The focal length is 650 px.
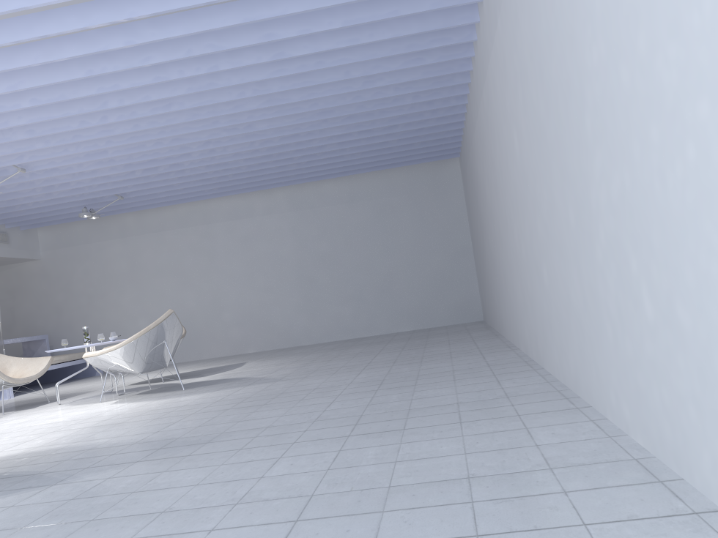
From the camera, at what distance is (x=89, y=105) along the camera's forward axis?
5414 millimetres

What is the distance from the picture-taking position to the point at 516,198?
4.18 m

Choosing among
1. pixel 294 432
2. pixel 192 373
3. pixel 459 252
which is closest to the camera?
pixel 294 432

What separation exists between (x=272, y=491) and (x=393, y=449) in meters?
0.55

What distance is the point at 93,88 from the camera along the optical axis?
5.04m

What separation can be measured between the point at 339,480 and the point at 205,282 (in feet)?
28.2

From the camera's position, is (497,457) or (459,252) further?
(459,252)

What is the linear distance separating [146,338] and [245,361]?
268cm

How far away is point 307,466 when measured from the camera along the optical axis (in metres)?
2.45

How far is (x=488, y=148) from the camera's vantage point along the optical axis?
543 centimetres

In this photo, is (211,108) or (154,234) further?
(154,234)

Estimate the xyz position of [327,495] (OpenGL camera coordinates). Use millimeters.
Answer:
(-98, -714, -2049)

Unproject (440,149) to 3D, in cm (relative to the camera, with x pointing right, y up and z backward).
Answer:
(112, 163, -888)

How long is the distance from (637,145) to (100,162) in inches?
263

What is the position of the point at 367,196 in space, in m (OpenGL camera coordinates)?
(0.13, 1.13, -10.15)

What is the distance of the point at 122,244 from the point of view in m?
10.6

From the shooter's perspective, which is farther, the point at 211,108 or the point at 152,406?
the point at 211,108

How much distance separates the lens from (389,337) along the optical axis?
9.21m

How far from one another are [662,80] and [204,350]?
9.65 meters

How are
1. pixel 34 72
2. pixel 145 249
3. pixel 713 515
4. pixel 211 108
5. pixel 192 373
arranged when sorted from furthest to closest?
pixel 145 249, pixel 192 373, pixel 211 108, pixel 34 72, pixel 713 515

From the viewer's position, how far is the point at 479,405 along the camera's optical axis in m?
3.15

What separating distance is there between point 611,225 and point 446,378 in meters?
2.39

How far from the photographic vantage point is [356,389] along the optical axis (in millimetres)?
4375
